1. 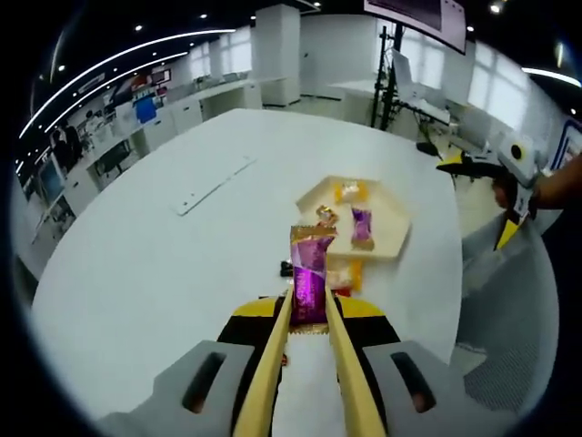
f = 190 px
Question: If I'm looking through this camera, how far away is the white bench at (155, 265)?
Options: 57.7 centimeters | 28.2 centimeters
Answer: 28.2 centimeters

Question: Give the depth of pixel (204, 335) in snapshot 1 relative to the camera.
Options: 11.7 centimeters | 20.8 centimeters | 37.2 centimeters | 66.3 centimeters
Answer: 20.8 centimeters

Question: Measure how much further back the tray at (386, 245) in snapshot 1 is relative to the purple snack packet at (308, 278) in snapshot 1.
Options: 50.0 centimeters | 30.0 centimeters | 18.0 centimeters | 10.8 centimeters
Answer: 18.0 centimeters

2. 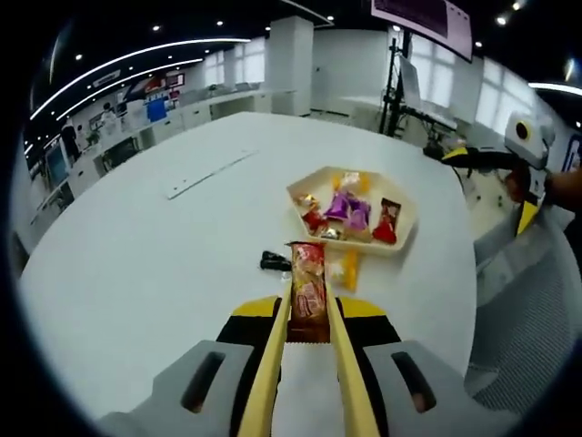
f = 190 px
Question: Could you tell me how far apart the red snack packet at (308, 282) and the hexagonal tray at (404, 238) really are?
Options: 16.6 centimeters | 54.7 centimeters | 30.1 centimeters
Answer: 16.6 centimeters

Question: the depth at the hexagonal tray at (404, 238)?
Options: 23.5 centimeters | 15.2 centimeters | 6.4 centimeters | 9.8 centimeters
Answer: 23.5 centimeters

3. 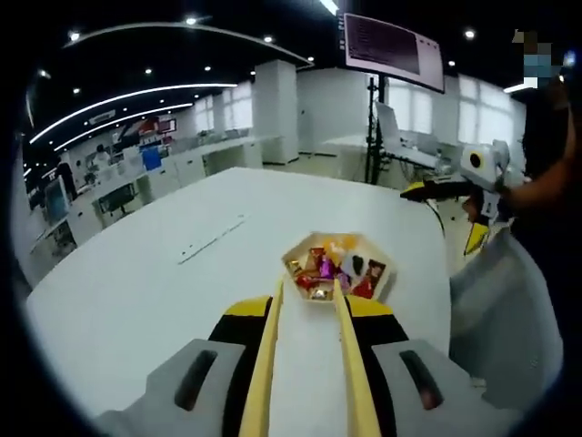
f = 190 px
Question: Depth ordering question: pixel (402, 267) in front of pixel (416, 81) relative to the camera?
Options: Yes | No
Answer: Yes

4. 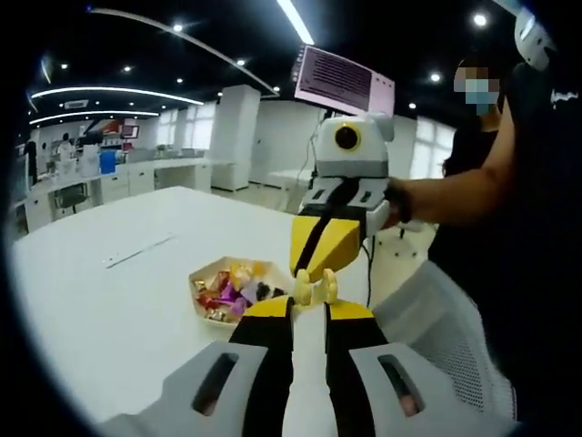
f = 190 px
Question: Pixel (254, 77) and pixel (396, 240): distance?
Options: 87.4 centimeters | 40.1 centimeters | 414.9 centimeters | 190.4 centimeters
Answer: 414.9 centimeters

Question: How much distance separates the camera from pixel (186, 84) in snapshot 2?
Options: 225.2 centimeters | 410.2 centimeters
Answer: 410.2 centimeters

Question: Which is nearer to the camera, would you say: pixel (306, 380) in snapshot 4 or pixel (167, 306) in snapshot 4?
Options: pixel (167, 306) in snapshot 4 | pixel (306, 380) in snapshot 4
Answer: pixel (306, 380) in snapshot 4

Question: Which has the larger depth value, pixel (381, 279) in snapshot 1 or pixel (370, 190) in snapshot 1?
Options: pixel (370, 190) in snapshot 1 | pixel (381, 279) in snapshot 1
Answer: pixel (370, 190) in snapshot 1

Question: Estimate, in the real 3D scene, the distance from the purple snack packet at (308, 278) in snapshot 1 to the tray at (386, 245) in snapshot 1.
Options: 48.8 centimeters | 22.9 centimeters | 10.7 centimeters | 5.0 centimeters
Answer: 22.9 centimeters

